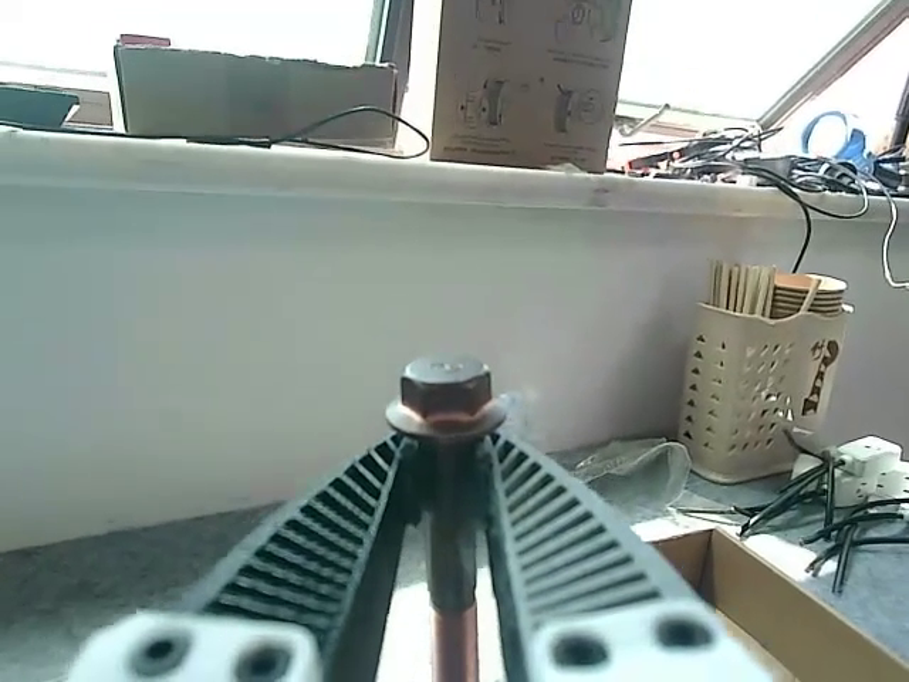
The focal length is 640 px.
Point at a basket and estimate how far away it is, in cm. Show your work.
Position in the image: (760, 370)
Opposite edges: (735, 482), (772, 320)
Apparent size = √((772 − 735)² + (482 − 320)²) = 166 px
Physical size ≈ 15.5 cm
Depth = focal length × physical size / apparent size = 640 × 15.5 / 166 = 59.8 cm
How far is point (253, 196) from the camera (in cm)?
43.5
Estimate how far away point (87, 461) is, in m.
0.437
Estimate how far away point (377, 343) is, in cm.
51.1
